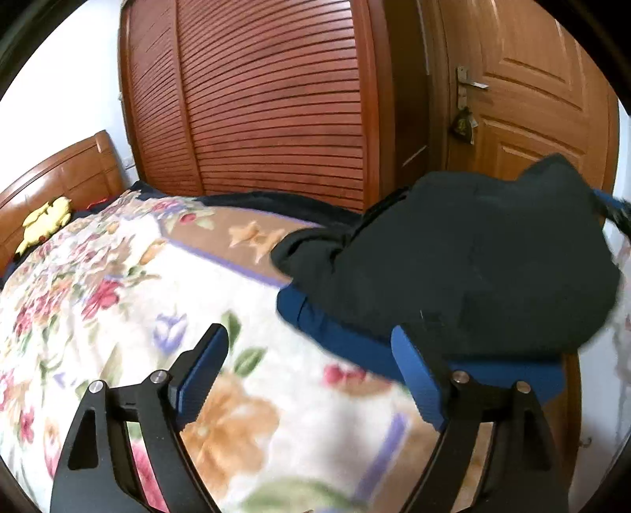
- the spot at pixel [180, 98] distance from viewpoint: 62 centimetres
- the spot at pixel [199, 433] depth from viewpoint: 20 centimetres
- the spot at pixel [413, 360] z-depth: 8 centimetres
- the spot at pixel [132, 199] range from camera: 90 centimetres
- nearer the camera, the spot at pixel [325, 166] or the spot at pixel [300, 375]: The spot at pixel [300, 375]
